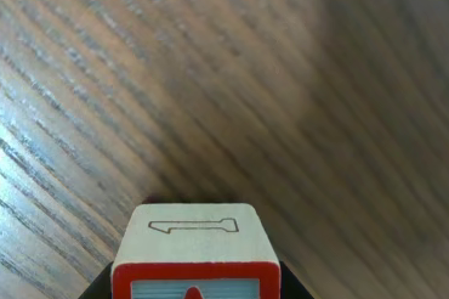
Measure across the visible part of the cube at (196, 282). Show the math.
Actual size ≈ 3.0 cm
Edge pixels: (112, 282), (279, 282)
Apparent size = 279 - 112 = 167 px
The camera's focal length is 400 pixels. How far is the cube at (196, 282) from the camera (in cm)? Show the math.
Distance from the camera = focal length · actual size / apparent size = 400 · 3.0 / 167 = 7.2 cm
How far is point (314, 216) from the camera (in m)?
0.109
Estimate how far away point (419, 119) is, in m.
0.108
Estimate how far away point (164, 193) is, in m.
0.101
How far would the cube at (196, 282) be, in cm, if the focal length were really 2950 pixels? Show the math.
Distance from the camera = focal length · actual size / apparent size = 2950 · 3.0 / 167 = 53.0 cm
